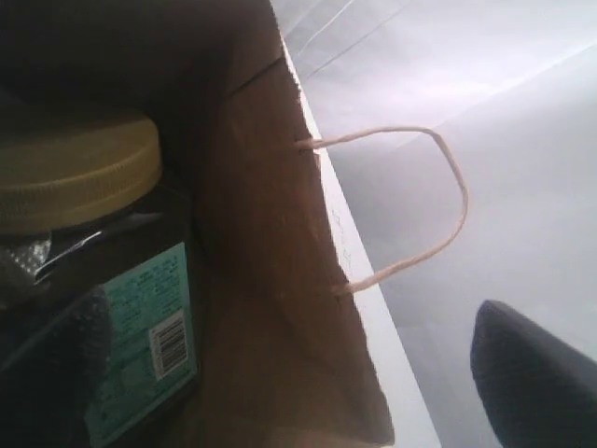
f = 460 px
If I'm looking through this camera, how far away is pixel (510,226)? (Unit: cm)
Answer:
It's about 51 cm away.
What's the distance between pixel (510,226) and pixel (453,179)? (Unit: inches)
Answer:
~3 in
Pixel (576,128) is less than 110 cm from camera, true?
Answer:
Yep
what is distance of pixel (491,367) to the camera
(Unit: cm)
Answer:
Around 11 cm.
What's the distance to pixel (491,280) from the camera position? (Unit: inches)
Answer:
Somewhere near 21 in.
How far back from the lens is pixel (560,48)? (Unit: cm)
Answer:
It's about 43 cm away.
